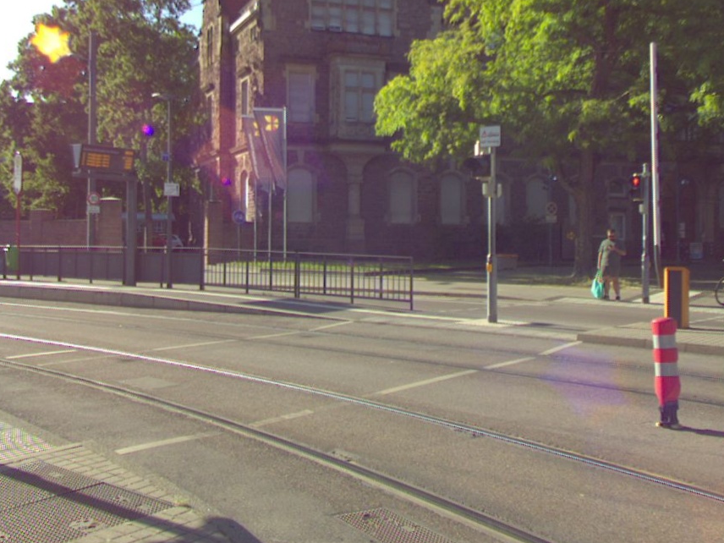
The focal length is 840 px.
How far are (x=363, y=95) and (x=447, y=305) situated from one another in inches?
1045

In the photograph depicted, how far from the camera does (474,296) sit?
2084 centimetres

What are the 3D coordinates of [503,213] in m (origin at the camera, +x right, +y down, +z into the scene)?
(7.80, -3.15, 47.26)

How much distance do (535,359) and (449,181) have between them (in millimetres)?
36441

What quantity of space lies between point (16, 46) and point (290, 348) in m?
55.3

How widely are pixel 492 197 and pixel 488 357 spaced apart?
123 feet

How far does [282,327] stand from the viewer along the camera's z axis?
13098mm

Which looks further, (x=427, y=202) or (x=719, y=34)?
(x=427, y=202)

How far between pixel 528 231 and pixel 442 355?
106ft

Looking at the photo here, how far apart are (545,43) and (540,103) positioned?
6.23ft

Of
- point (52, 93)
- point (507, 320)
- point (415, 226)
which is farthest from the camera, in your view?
point (52, 93)

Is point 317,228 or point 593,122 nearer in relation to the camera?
point 593,122

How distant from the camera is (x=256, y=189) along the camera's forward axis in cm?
4168

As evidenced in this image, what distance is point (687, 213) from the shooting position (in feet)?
171

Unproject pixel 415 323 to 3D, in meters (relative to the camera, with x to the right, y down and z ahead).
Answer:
(0.83, 0.79, 13.45)

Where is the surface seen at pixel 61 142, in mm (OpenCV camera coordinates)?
(-20324, -8438, 55344)

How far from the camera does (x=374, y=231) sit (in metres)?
43.3

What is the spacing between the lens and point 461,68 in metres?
24.9

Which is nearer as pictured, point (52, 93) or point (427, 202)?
point (427, 202)

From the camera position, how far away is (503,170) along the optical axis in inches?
1847

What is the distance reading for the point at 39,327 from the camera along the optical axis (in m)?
13.0

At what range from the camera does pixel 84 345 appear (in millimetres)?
11016

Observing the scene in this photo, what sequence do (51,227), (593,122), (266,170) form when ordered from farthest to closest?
(51,227) > (266,170) > (593,122)
